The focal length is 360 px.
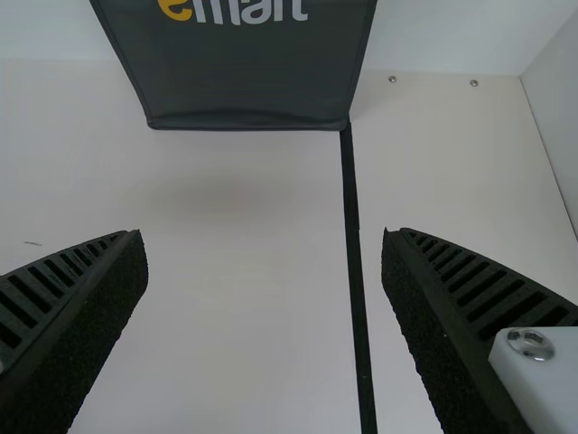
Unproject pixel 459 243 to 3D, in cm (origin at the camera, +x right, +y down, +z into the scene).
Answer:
(22.7, 3.6, 47.2)

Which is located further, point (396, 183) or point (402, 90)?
point (402, 90)

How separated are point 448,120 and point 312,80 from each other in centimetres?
25.0

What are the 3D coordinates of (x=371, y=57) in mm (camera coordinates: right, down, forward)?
(134, -260, 577)

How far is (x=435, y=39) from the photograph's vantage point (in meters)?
0.545

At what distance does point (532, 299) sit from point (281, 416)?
1.195 ft

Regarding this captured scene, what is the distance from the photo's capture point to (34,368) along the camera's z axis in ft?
0.208

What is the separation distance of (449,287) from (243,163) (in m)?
0.445

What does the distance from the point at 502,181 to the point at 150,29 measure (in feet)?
1.662

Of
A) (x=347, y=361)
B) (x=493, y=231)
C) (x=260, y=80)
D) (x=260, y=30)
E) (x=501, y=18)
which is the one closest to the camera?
(x=260, y=30)

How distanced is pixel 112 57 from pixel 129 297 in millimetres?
598

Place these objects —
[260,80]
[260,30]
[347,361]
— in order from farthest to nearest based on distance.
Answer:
[260,80] > [347,361] > [260,30]

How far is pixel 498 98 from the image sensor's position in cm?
58.7

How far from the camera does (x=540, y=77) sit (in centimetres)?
56.2

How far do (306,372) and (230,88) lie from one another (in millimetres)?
355

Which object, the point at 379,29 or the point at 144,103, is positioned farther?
the point at 379,29

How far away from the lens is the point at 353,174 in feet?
1.669

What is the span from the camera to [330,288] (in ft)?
1.438

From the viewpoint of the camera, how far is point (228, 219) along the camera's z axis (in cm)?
47.0

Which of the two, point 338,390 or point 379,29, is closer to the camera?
point 338,390

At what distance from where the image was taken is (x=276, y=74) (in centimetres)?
43.3

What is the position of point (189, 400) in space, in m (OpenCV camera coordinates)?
(-0.108, 0.198, 0.379)

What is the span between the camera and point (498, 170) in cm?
52.6
